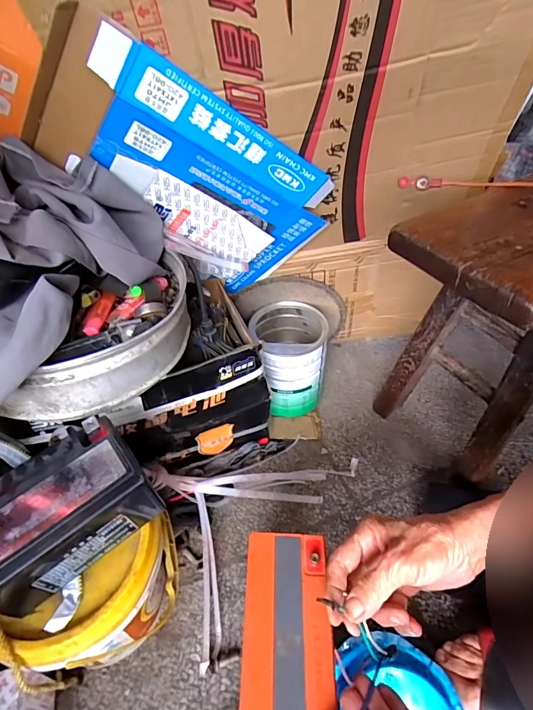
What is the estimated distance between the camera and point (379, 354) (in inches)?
32.05

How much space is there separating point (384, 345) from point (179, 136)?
0.590 meters

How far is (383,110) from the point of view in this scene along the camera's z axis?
0.401 meters

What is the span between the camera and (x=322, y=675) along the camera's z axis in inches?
12.44

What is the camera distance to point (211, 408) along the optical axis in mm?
516

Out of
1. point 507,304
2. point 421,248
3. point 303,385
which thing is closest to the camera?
point 507,304

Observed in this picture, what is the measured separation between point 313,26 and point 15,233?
0.313m

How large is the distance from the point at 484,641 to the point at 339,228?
52.3 cm

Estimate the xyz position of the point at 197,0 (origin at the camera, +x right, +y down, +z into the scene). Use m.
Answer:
(-0.053, -0.276, 0.296)

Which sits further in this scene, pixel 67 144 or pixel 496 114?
pixel 496 114

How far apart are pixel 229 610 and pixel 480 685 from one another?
27.6 centimetres

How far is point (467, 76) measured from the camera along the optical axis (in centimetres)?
38.9

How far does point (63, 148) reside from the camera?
1.290 ft

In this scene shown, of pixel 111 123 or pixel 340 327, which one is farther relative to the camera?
pixel 340 327

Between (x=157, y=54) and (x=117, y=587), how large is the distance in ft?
1.533

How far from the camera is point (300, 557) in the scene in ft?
1.233

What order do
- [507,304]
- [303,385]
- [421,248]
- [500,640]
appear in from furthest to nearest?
[303,385]
[500,640]
[421,248]
[507,304]

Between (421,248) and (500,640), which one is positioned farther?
(500,640)

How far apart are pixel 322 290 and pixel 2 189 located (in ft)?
1.476

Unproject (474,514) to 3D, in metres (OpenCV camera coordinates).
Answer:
(0.167, 0.128, 0.319)

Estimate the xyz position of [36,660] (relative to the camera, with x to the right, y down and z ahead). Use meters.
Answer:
(-0.189, 0.251, 0.323)

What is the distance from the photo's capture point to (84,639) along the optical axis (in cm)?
33.0

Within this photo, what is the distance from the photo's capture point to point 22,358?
303 mm
